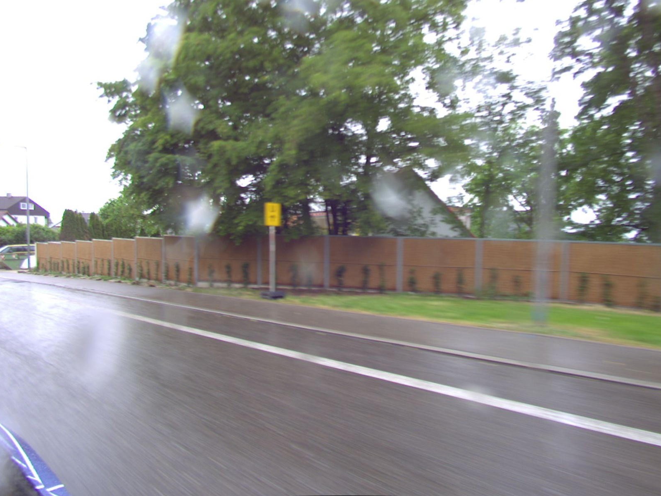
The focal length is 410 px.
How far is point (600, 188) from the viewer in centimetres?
1806

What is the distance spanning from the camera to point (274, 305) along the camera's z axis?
1015cm

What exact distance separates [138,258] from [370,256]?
11.0m

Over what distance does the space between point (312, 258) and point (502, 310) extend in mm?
7297

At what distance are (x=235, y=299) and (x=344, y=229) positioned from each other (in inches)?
281

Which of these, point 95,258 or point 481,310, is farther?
point 95,258

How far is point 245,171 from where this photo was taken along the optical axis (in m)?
14.2

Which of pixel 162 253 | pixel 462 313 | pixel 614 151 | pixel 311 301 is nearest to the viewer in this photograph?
pixel 462 313

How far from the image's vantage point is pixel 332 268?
14.1 metres

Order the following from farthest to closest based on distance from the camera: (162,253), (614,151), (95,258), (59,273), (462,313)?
(59,273)
(95,258)
(162,253)
(614,151)
(462,313)

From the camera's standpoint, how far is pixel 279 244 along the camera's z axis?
1455cm

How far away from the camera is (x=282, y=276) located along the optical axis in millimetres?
14587

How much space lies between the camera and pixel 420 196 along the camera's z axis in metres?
23.8

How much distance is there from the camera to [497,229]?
32.9 metres

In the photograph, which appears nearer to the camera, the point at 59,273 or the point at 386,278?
the point at 386,278

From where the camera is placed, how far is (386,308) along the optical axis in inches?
351

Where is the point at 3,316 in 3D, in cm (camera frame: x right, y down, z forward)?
(-771, 157, 1009)

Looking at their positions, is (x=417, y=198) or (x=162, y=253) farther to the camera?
(x=417, y=198)

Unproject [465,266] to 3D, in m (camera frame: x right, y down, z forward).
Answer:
(4.32, 0.57, 12.95)

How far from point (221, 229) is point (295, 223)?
2.55 meters

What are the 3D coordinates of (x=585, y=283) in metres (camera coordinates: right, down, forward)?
(7.53, 1.01, 11.84)

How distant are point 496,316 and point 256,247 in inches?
365

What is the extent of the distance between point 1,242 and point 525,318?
43.6m
